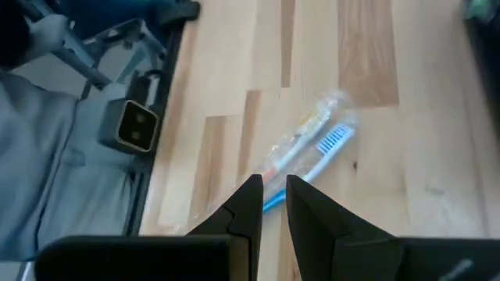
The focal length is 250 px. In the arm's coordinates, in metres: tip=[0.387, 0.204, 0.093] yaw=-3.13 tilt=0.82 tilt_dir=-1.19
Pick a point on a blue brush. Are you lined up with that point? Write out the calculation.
Blue brush: pixel (333, 140)
Where the gripper would land if lowered straight down: (311, 211)
Offset right in the picture: about 0.025 m
Offset up in the picture: about 0.055 m
Picture right, in the arm's axes = (cos(yaw), sin(yaw)) = (cos(-3.13), sin(-3.13)) = (-1.000, -0.012)
Picture up, in the arm's axes = (-sin(yaw), cos(yaw)) = (0.012, -1.000)
Move = offset right * picture right + offset up * picture up = 0.025 * (-1.000, -0.012) + 0.055 * (0.012, -1.000) = (-0.024, -0.055) m
Target = tip + move = (0.387, 0.204) + (-0.024, -0.055) = (0.363, 0.149) m
Length of the move = sqrt((-0.024)^2 + (-0.055)^2) = 0.060 m
Lined up (within 0.02 m)? 0.060 >= 0.02, so no
